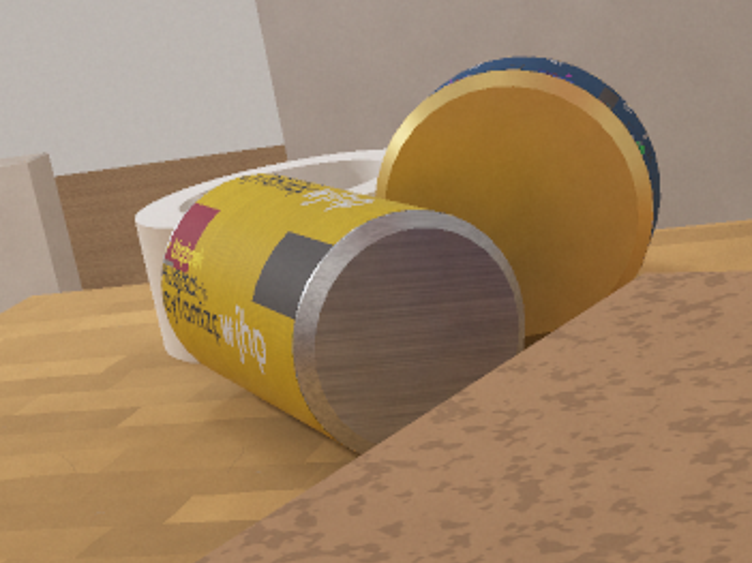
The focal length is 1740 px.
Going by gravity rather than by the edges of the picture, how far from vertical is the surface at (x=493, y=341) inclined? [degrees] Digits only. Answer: 0
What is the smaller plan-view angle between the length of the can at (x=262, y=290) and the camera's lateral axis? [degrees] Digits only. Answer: 66
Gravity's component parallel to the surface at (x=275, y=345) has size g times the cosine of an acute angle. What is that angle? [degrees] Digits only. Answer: 8
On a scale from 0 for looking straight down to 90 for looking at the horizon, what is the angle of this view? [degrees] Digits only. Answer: 77
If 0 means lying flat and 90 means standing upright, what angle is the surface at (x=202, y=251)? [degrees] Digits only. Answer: 53
